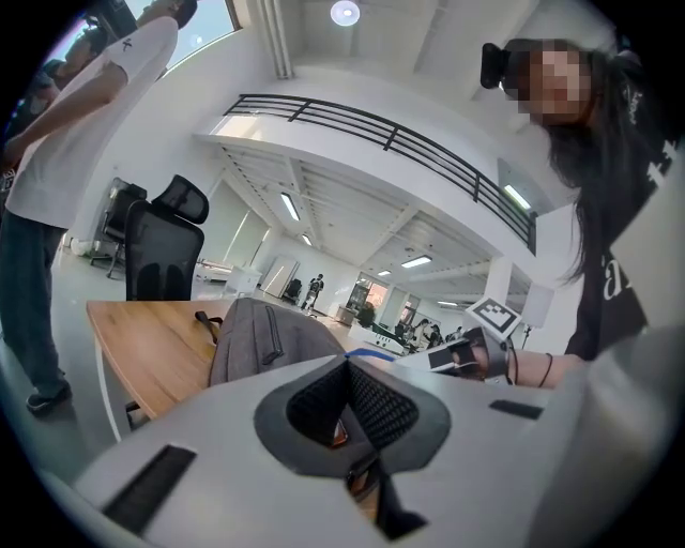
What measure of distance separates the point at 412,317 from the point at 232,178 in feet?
20.588

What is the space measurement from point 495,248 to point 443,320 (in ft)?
11.447

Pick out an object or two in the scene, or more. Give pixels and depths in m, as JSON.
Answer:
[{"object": "backpack", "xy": [262, 337], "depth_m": 0.247}]

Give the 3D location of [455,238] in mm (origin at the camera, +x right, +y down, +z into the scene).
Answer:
(1951, -655, 2513)

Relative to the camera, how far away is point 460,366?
150mm

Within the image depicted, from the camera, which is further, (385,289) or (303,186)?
(385,289)

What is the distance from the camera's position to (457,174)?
200.5 cm

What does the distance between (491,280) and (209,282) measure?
601.2cm

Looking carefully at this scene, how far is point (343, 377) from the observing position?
0.097 m

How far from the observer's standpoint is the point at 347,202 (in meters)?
2.960

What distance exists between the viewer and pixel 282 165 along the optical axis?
97.92 inches

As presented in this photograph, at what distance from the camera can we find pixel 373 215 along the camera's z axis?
9.848 feet

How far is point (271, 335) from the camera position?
260 millimetres

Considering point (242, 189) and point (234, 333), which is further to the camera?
point (242, 189)

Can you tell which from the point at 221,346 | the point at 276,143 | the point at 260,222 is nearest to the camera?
the point at 221,346

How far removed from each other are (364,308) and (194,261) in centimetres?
426.3

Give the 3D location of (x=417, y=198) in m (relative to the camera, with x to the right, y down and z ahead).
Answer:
(0.877, -0.925, 1.754)

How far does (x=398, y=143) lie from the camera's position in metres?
1.969
